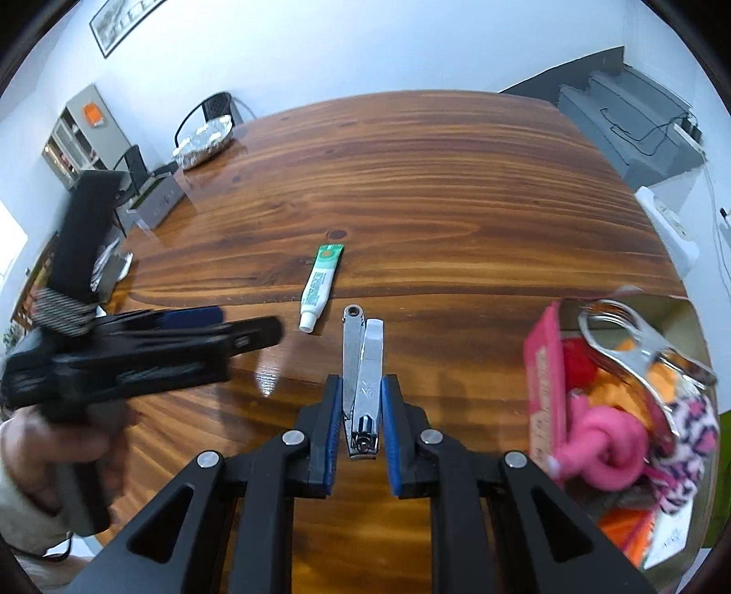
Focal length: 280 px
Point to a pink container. <543, 388>
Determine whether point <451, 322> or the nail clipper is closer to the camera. The nail clipper is nearer the lens.
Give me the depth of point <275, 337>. That's 17.3 cm.
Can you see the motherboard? No.
